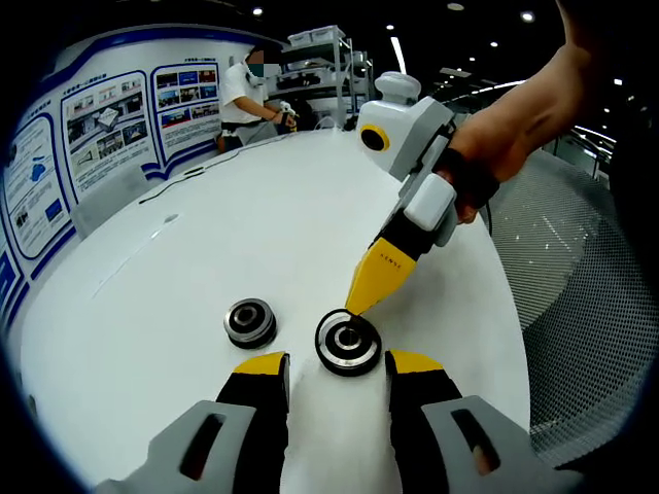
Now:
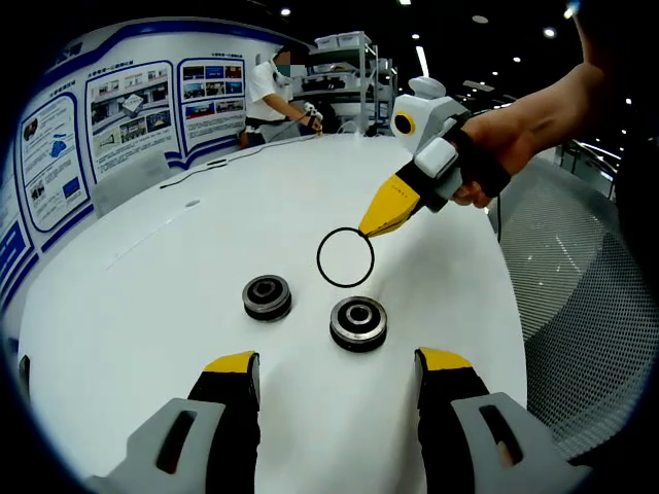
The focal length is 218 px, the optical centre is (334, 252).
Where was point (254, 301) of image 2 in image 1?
[236, 330]
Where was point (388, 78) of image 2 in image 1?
[364, 71]
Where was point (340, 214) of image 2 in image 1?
[321, 222]
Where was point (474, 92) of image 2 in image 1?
[451, 78]
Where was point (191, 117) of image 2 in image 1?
[167, 126]
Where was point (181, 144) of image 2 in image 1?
[159, 154]
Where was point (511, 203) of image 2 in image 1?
[499, 194]
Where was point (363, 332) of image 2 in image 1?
[354, 358]
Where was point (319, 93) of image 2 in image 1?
[295, 90]
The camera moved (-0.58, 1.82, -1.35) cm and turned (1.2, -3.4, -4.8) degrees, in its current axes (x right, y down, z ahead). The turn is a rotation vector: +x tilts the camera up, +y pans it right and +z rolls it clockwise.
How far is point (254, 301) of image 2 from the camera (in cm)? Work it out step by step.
Same point in image 1: (236, 330)
Lens distortion: too large to triangulate
Depth by eye ≈ 16.7 cm
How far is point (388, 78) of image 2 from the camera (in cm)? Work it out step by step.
Same point in image 1: (364, 71)
Lens distortion: too large to triangulate
Depth by eye ≈ 265.8 cm
